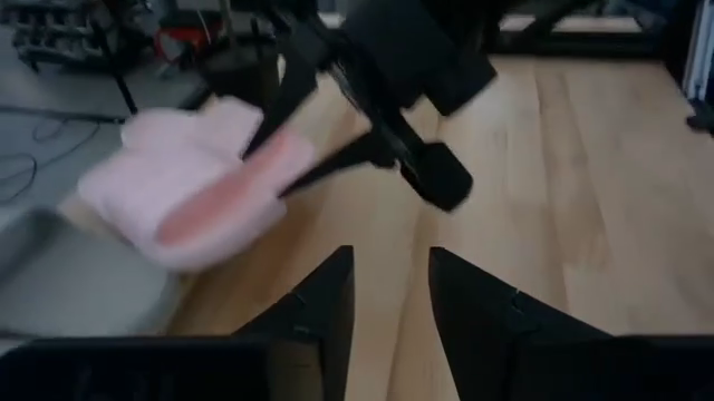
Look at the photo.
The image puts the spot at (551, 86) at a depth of 56.5 centimeters.
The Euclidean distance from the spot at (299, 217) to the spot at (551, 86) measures 44.9 centimeters.
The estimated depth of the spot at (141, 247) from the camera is 29.1 centimeters.
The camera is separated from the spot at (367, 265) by 35.8 centimeters.
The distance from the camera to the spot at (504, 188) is 41.9 centimeters.
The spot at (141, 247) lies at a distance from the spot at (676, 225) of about 50.7 centimeters.
